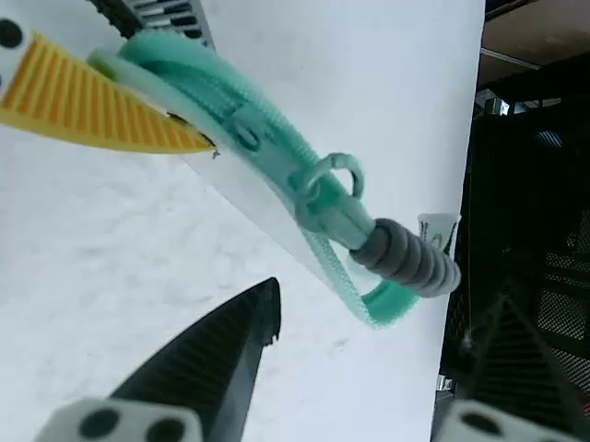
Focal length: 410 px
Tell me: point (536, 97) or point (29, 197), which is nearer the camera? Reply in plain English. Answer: Point (29, 197) is closer.
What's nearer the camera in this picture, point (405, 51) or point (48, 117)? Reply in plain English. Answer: Point (48, 117), I think.
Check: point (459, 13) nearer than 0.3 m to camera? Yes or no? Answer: no
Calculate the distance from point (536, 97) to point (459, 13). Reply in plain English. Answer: It's about 1.107 m.
